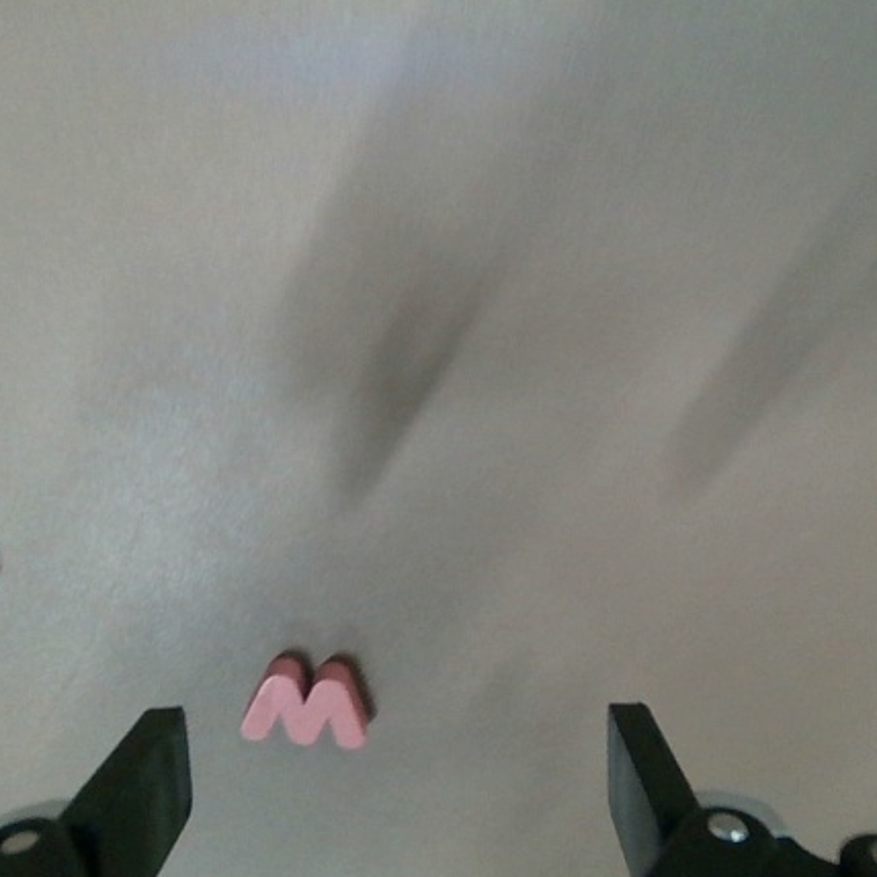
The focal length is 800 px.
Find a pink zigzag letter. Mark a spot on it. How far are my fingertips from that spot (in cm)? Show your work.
Where the fingertips would meet: pixel (398, 724), depth: about 16.4 cm
Pink zigzag letter: pixel (335, 703), depth: about 22.1 cm
Forward = object depth - fingertip depth = 22.1 - 16.4 = 5.7 cm
Right of the fingertips: about -2.2 cm
Down from the fingertips: about 1.5 cm
Straight-line distance = sqrt(forward^2 + right^2 + down^2) = sqrt(5.7^2 + (-2.2)^2 + 1.5^2) = 6.3 cm
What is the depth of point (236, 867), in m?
0.26
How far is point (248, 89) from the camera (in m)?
0.17
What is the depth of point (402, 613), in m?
0.22
